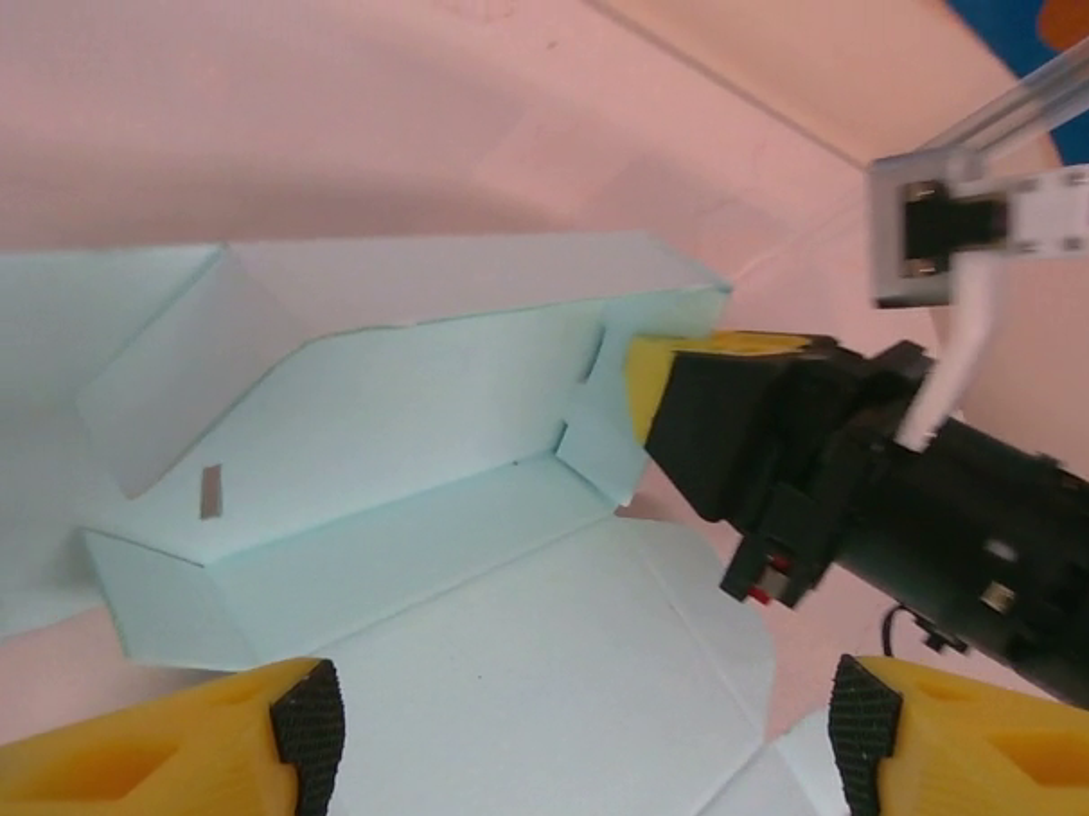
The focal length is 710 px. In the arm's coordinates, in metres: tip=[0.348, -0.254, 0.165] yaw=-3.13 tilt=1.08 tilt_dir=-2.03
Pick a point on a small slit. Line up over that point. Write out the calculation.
Small slit: at (211, 489)
Going straight down, the gripper lands at: (249, 737)
Error right in the picture ≈ -0.027 m
Error up in the picture ≈ 0.061 m
Picture right, in the arm's axes = (cos(yaw), sin(yaw)) = (cos(-3.13), sin(-3.13)) = (-1.000, -0.012)
Picture up, in the arm's axes = (-sin(yaw), cos(yaw)) = (0.012, -1.000)
Move = error right × picture right + error up × picture up = -0.027 × (-1.000, -0.012) + 0.061 × (0.012, -1.000) = (0.028, -0.061) m
New position = tip + move = (0.348, -0.254) + (0.028, -0.061) = (0.376, -0.315) m
Length of the move = √(0.028² + (-0.061)²) = 0.067 m
Already lined up (within 0.02 m)? 0.067 ≥ 0.02, so no
